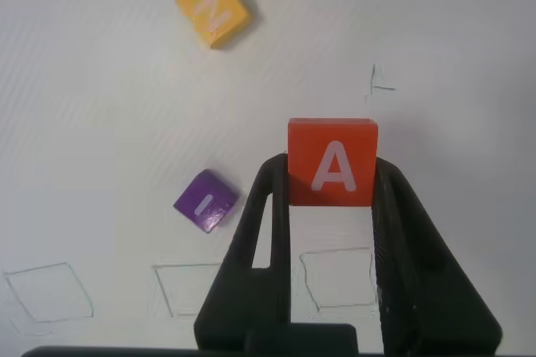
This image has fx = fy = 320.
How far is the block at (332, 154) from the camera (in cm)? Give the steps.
Real span ≈ 3.1 cm
Edge pixels: (331, 205), (333, 119)
Span in the image = √((333 - 331)² + (205 - 119)²) = 86 px
Distance from the camera = focal length × real span / span in the image = 320 × 3.1 / 86 = 11.5 cm
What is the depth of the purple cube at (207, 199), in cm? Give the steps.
Real span ≈ 3.2 cm
Edge pixels: (191, 220), (223, 181)
Span in the image = √((223 - 191)² + (220 - 181)²) = 50 px
Distance from the camera = focal length × real span / span in the image = 320 × 3.2 / 50 = 20.5 cm
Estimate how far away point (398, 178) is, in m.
0.112
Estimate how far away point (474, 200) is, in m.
0.211
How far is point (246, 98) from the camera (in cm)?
20.1
